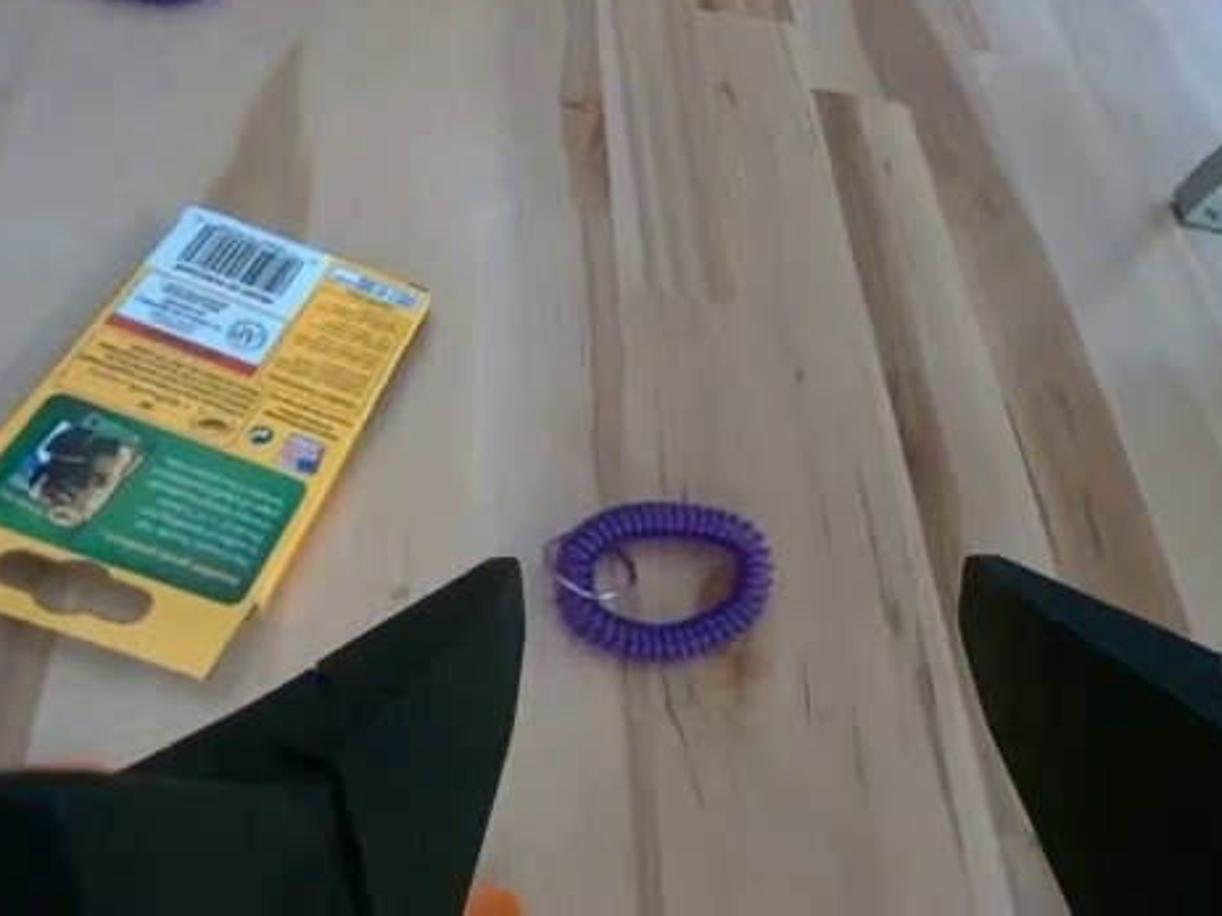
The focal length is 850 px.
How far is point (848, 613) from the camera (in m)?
0.236
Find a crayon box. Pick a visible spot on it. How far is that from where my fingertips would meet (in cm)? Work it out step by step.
Where the fingertips would meet: at (764, 583), depth ≈ 10.9 cm
Crayon box: at (154, 434), depth ≈ 20.0 cm
Forward = object depth - fingertip depth = 20.0 - 10.9 = 9.1 cm
Right of the fingertips ≈ -13.6 cm
Down from the fingertips ≈ -1.9 cm
Straight-line distance = sqrt(forward^2 + right^2 + down^2) = sqrt(9.1^2 + (-13.6)^2 + (-1.9)^2) = 16.5 cm
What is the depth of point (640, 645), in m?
0.210
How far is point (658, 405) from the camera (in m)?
0.254
